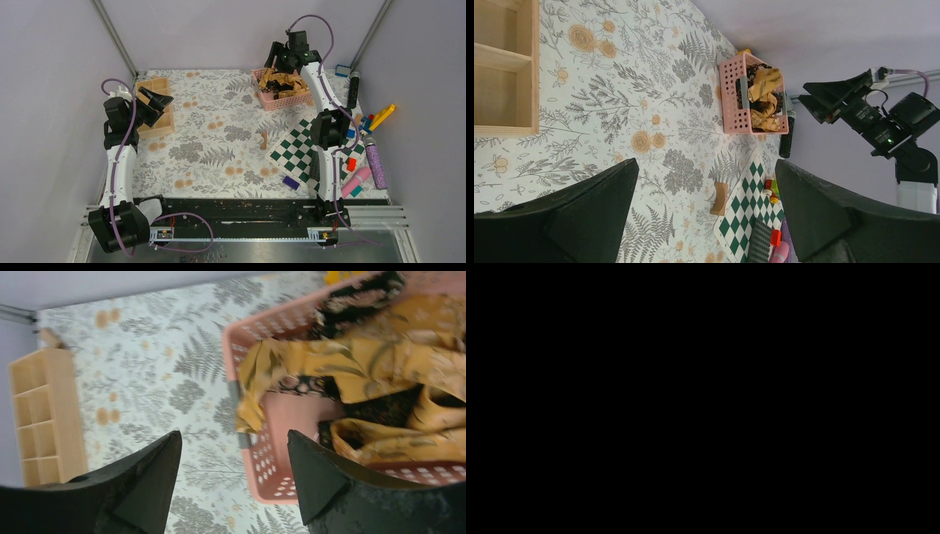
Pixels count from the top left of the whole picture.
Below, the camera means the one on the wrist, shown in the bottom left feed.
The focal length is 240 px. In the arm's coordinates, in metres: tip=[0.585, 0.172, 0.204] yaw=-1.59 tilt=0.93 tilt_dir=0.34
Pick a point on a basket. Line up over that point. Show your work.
Basket: pixel (263, 463)
Where the gripper would land: (295, 415)
Gap right in the image ~ -0.030 m
Gap up in the image ~ -0.058 m
Image right, in the arm's axes = (cos(yaw), sin(yaw)) = (cos(-1.59), sin(-1.59)) = (-0.019, -1.000)
Image up, in the arm's axes = (-sin(yaw), cos(yaw)) = (1.000, -0.019)
Move = gap right * image right + gap up * image up = -0.030 * (-0.019, -1.000) + (-0.058) * (1.000, -0.019) = (-0.057, 0.031) m
New position = tip + move = (0.585, 0.172) + (-0.057, 0.031) = (0.528, 0.203) m
Distance to move = sqrt((-0.057)**2 + 0.031**2) = 0.065 m
Lined up before moving (within 0.02 m)? 0.065 >= 0.02, so no
